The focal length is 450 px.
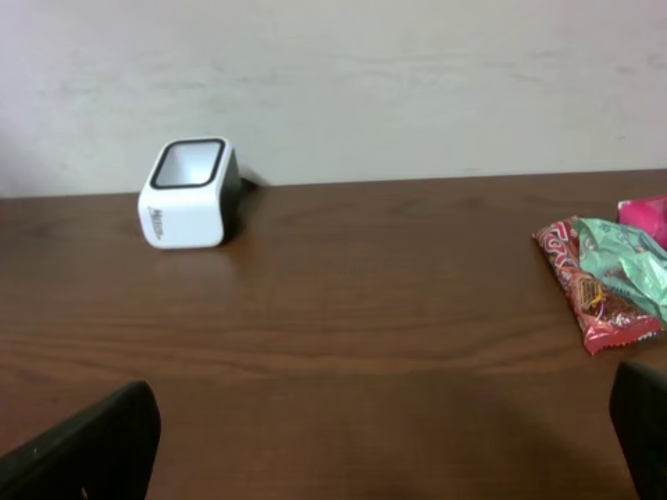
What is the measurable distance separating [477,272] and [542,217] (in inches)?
5.48

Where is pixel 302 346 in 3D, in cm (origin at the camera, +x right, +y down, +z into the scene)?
(-2.3, 7.5, 35.4)

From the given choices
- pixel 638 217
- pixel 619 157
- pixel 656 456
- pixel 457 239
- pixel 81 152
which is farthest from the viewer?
pixel 81 152

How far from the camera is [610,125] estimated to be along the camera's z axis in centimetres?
54.2

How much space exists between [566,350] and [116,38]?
0.593 m

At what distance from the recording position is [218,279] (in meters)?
0.448

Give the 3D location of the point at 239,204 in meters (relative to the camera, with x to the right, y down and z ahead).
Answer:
(-0.119, -0.058, 0.592)

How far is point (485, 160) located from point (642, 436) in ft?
1.796

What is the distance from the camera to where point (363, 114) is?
0.572 metres

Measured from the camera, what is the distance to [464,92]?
0.543 meters

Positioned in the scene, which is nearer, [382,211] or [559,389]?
[559,389]

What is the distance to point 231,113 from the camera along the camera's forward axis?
1.941 feet

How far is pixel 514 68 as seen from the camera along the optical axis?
0.522 m

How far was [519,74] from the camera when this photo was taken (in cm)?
52.5

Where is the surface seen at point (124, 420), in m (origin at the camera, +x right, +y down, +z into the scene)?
(-0.039, 0.032, 0.088)

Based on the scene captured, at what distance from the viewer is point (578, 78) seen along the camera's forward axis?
519mm

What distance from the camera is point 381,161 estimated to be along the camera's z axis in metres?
0.602

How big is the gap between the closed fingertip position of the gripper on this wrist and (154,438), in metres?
0.047

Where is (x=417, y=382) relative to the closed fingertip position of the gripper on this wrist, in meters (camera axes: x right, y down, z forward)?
(0.050, 0.057, 0.214)

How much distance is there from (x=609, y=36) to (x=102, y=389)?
0.617 metres

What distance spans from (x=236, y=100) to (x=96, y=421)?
0.553m

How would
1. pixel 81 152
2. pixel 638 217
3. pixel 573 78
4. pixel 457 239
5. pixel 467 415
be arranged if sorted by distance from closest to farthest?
pixel 467 415 → pixel 638 217 → pixel 457 239 → pixel 573 78 → pixel 81 152

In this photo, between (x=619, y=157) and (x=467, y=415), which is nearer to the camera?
(x=467, y=415)

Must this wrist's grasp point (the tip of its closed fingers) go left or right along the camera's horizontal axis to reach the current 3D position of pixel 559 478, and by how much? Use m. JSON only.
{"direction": "right", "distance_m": 0.117}

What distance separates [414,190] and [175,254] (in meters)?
0.296

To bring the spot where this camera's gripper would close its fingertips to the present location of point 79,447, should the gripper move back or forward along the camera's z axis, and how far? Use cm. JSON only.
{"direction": "back", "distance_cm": 1.9}
